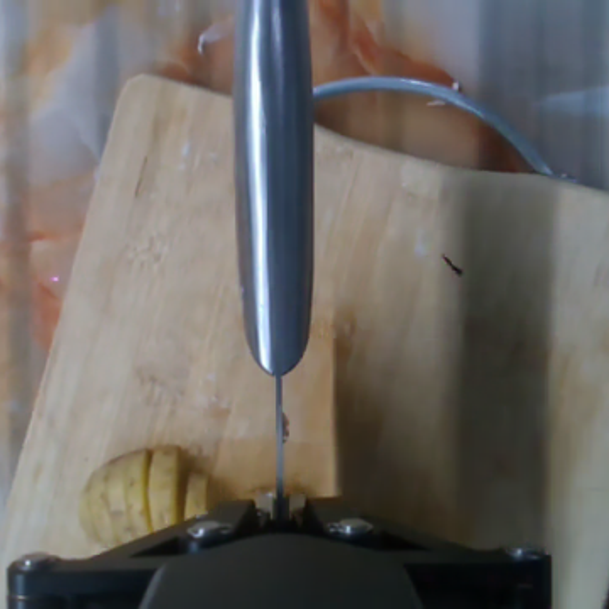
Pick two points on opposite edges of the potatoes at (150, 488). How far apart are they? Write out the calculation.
Actual size: about 4.9 cm
Endpoints: (77, 515), (197, 472)
Size in the image = sqrt((197 - 77)^2 + (515 - 472)^2) = 127 px
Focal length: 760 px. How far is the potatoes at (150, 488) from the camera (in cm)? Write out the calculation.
Distance = focal length * actual size / size in the image = 760 * 4.9 / 127 = 29.3 cm
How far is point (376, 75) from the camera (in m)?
0.314
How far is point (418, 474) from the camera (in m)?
0.297
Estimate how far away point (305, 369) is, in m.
0.301
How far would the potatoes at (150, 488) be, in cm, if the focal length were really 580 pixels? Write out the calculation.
Distance = focal length * actual size / size in the image = 580 * 4.9 / 127 = 22.4 cm
